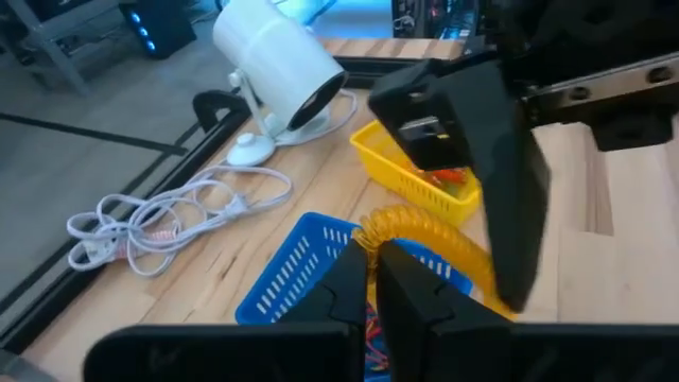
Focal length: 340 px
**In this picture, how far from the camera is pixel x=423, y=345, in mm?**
60 mm.

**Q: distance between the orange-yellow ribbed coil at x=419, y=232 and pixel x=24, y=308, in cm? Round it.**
43 cm.

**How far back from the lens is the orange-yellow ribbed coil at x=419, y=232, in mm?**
95 mm.

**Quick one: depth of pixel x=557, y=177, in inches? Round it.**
14 in.

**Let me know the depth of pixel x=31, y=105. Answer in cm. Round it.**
298 cm.

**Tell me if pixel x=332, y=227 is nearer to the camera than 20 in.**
Yes.

